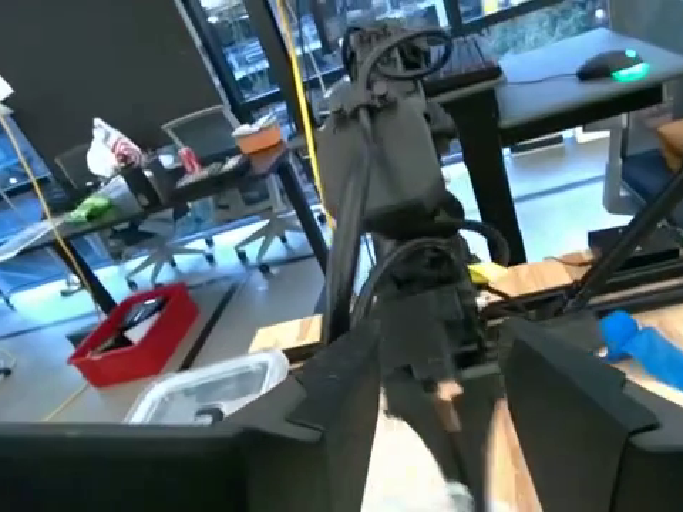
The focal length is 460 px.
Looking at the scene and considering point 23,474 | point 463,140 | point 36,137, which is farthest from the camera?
point 36,137

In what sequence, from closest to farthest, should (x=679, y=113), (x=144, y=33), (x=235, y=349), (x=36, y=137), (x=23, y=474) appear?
(x=23, y=474)
(x=679, y=113)
(x=235, y=349)
(x=144, y=33)
(x=36, y=137)

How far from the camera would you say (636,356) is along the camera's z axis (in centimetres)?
50.6

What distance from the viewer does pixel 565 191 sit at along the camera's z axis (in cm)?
251.6

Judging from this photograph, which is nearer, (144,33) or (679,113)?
(679,113)

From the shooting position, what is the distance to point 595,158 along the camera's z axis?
2.735m

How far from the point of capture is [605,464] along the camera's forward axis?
0.057 metres

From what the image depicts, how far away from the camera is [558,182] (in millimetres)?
2633

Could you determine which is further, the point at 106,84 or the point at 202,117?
the point at 106,84

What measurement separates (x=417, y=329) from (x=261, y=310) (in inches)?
96.67

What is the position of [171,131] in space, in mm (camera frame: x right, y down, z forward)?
(-996, -737, 2833)

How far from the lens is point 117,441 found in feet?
0.124

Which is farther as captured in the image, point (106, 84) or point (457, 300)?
point (106, 84)

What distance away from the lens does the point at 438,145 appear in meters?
0.281

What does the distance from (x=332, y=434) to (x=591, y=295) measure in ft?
2.059

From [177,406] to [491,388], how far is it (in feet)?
1.362

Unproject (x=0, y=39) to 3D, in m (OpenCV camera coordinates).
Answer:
(-2.198, -1.410, 3.214)

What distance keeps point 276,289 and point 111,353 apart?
895 millimetres

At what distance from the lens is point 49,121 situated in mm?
3442

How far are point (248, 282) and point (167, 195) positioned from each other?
1.052m

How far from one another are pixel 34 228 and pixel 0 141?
1545 millimetres

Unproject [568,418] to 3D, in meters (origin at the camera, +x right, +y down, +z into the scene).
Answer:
(0.035, 0.025, 0.067)

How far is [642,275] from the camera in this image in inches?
24.39
